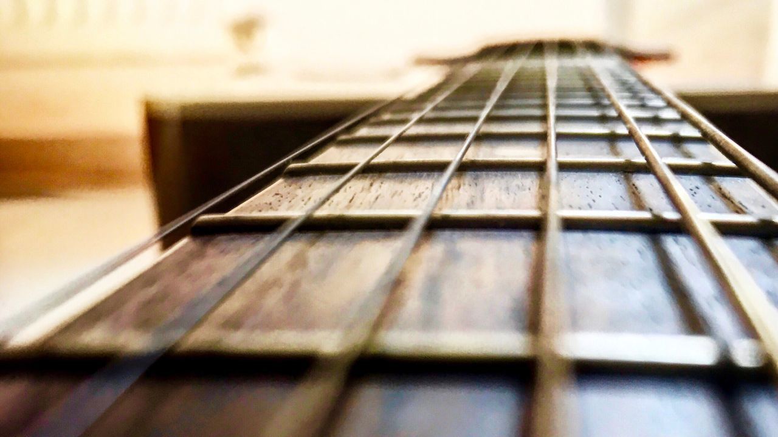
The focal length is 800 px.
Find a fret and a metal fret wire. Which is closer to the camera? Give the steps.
Fret: at (468, 350), depth ≈ 4.6 cm
Metal fret wire: at (515, 163), depth ≈ 7.4 cm
Compare the depths: 4.6 < 7.4
Closer: fret
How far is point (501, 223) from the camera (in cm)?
6.1
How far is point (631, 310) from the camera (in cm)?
4.9
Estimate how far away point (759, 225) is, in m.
0.059
